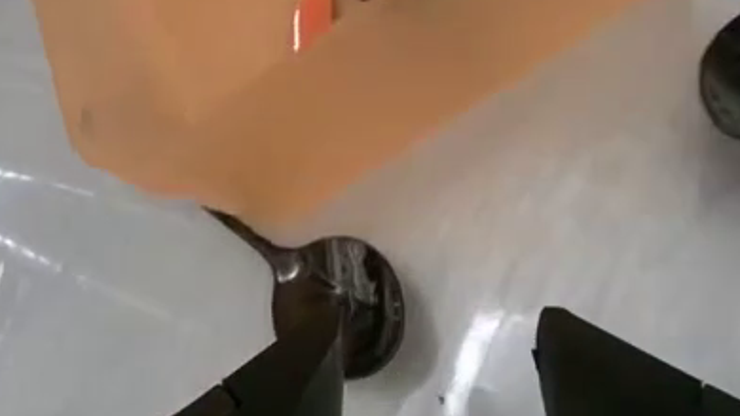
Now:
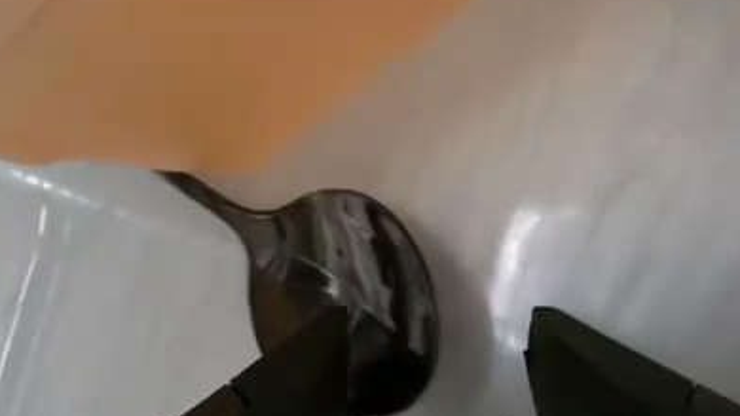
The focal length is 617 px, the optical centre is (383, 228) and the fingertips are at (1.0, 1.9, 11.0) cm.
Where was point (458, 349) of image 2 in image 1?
[411, 346]
